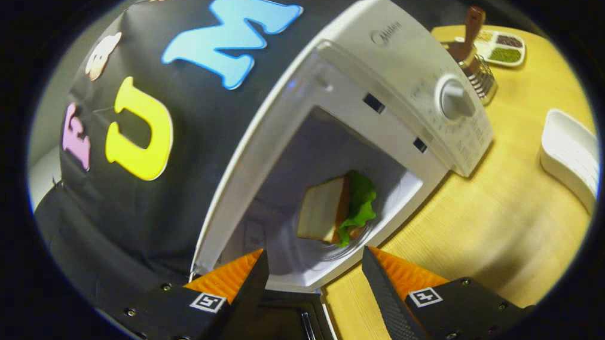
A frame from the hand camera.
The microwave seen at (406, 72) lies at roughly 99 mm from the camera.
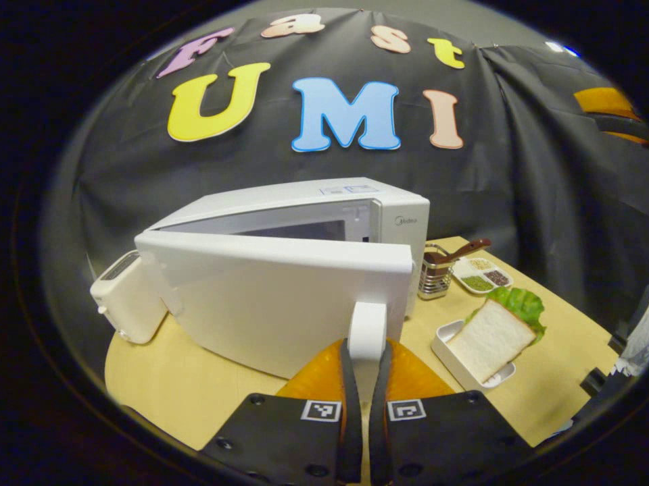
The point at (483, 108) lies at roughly 585 mm from the camera.
